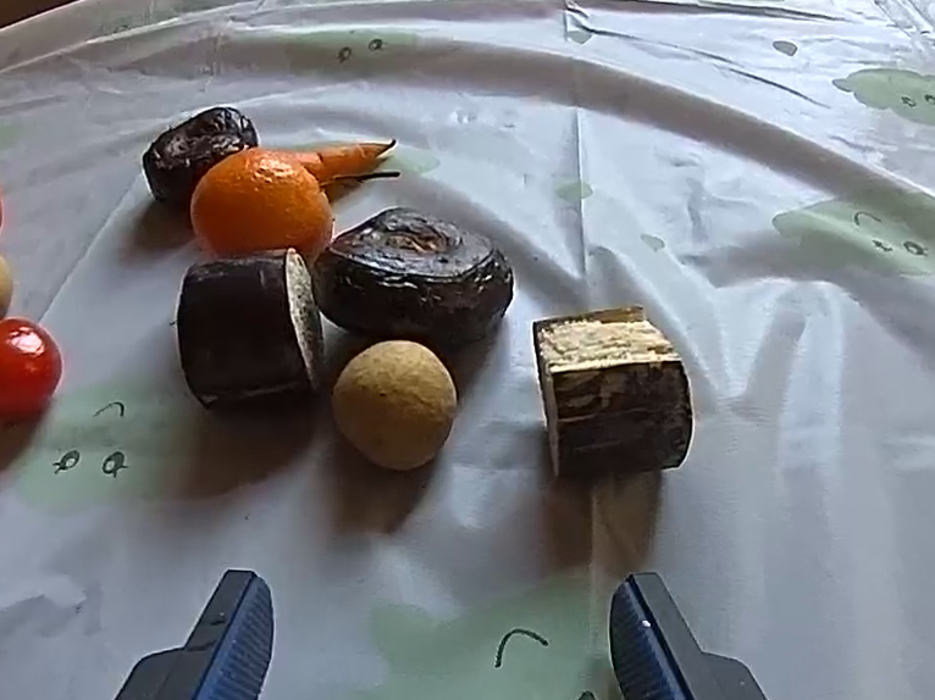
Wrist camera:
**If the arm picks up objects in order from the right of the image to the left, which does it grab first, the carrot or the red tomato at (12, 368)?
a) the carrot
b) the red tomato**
a

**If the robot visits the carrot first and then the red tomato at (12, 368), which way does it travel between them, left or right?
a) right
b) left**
b

